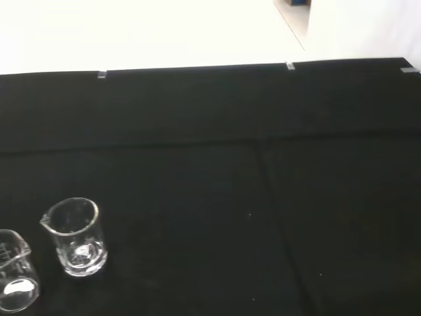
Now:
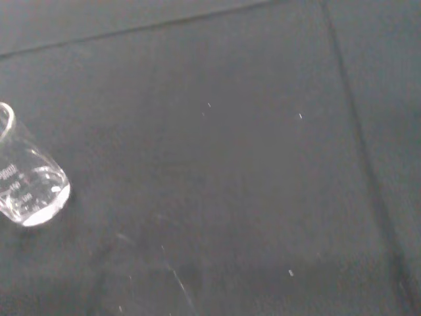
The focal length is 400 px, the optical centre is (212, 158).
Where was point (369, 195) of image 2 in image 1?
[290, 263]
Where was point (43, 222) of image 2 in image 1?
[90, 276]
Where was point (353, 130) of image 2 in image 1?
[279, 227]
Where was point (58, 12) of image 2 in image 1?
[64, 120]
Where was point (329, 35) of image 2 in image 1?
[261, 167]
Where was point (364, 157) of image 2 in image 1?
[286, 243]
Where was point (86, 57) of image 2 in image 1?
[97, 160]
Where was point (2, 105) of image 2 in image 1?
[87, 199]
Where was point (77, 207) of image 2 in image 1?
[113, 266]
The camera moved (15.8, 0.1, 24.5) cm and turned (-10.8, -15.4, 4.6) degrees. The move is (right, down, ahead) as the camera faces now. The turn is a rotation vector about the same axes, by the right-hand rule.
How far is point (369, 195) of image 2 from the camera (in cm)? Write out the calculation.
In image 1: (290, 263)
Lens distortion: small
Corrected for the turn = (290, 263) rotated by (10.8, 15.4, -4.6) degrees = (412, 180)
Disparity in x = 412 - 369 = 43 px
Pixels from centre = 412 - 212 = 200 px
Depth = (focal length * move right - pixels from centre * move ahead) / disparity = (400 * 15.8 - 200 * 24.5) / 43 = (6320 - 4900) / 43 = 1420 / 43 = 33.0 cm
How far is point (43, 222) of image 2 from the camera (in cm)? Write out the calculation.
In image 1: (90, 276)
Lens distortion: small
Corrected for the turn = (90, 276) rotated by (10.8, 15.4, -4.6) degrees = (210, 199)
Disparity in x = 210 - 43 = 167 px
Pixels from centre = 210 - 212 = -2 px
Depth = (focal length * move right - pixels from centre * move ahead) / disparity = (400 * 15.8 - (-2) * 24.5) / 167 = (6320 - (-49)) / 167 = 6369 / 167 = 38.1 cm
